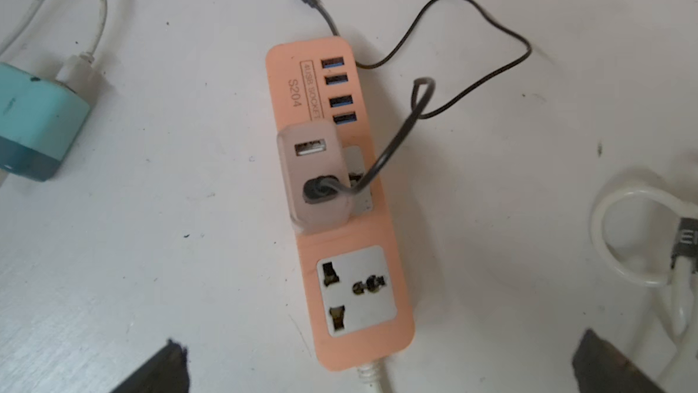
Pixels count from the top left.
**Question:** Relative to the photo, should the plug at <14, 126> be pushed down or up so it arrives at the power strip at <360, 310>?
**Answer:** Down

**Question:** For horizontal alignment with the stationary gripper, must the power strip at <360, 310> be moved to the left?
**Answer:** No

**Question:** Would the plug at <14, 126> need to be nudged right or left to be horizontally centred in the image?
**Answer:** Right

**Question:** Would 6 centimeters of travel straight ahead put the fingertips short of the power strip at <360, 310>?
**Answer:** Yes

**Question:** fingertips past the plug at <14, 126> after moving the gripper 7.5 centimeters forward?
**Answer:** No

